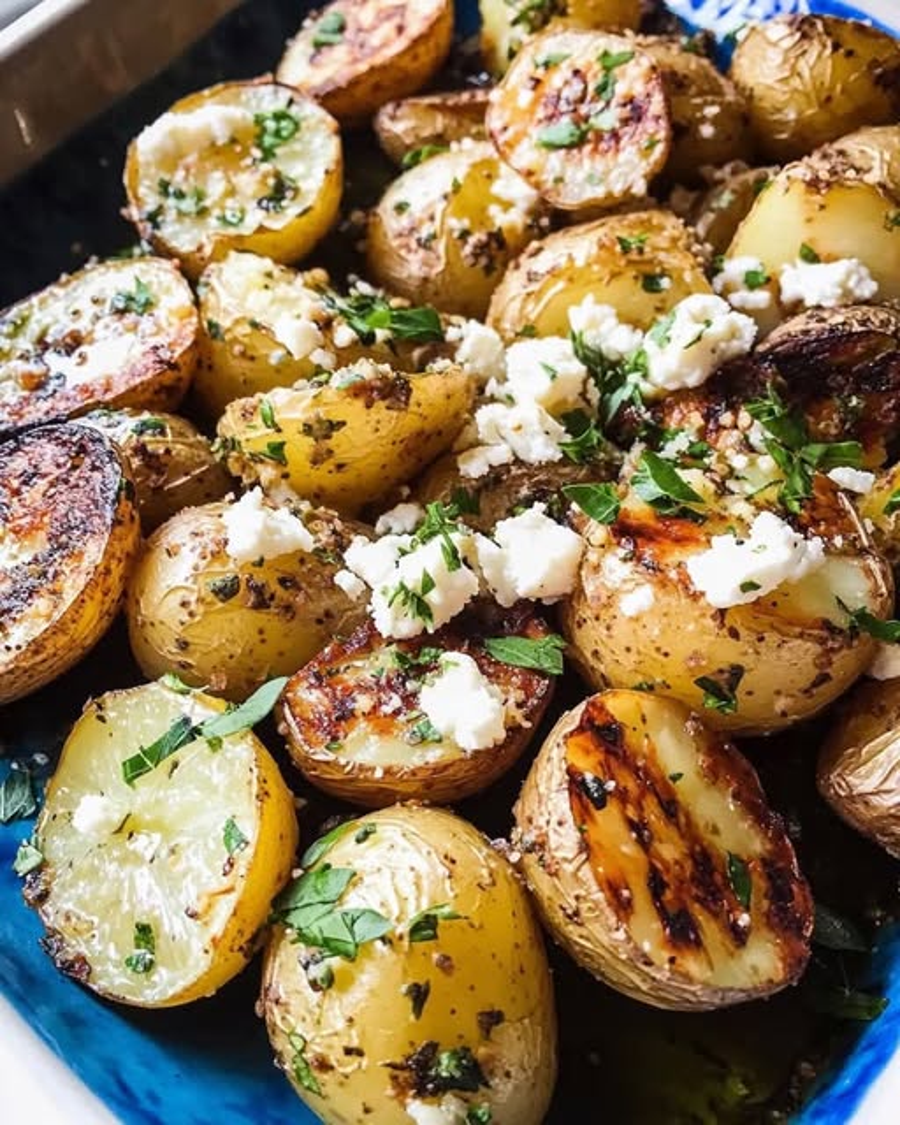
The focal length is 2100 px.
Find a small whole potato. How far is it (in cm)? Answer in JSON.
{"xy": [452, 229], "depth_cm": 38.6}
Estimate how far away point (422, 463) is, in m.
0.356
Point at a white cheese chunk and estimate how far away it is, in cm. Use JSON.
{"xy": [753, 561], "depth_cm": 30.9}
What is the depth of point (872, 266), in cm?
35.9
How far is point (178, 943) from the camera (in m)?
0.309
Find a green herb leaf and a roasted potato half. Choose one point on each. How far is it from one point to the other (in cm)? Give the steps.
Green herb leaf: pixel (528, 653), depth ≈ 32.9 cm
Roasted potato half: pixel (159, 848), depth ≈ 31.5 cm
Difference in the image plane ≈ 6.3 cm
Depth difference = 32.9 − 31.5 = 1.4 cm
Distance = √(difference in the image plane² + depth difference²) = √(6.3² + 1.4²) = 6.5 cm
